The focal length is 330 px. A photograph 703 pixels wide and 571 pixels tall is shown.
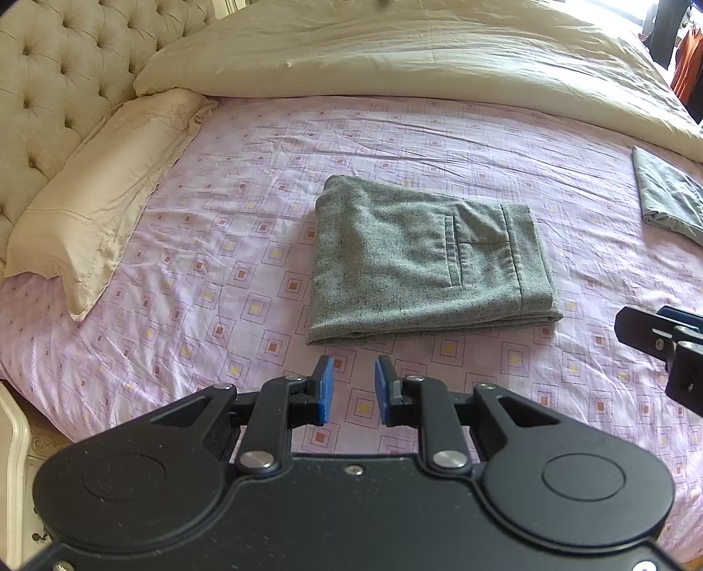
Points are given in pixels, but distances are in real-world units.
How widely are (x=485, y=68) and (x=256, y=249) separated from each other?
25.93 inches

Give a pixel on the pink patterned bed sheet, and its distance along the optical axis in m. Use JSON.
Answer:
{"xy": [220, 246], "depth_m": 0.487}

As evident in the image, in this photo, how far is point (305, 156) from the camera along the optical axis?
1.904 ft

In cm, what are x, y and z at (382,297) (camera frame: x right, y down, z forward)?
(3.0, 1.0, 35.5)

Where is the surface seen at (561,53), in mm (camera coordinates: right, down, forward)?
(649, -735, 675)

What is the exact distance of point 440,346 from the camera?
0.37 m

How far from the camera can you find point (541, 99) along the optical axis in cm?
57.5

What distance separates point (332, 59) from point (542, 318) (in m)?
0.73

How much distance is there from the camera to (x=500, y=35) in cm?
73.6

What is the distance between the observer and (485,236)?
387mm

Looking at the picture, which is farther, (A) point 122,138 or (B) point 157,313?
(A) point 122,138

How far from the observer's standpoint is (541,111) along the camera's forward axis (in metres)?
0.60

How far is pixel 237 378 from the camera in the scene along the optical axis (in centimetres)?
37.7

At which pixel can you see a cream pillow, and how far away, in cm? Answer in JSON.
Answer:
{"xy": [101, 185], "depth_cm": 52.2}

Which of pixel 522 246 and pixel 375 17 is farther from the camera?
pixel 375 17

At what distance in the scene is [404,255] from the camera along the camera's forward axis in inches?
15.14

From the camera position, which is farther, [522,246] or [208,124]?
[208,124]

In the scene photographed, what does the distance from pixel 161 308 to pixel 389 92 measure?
2.156 ft

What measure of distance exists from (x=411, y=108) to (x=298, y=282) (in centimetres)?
47.7
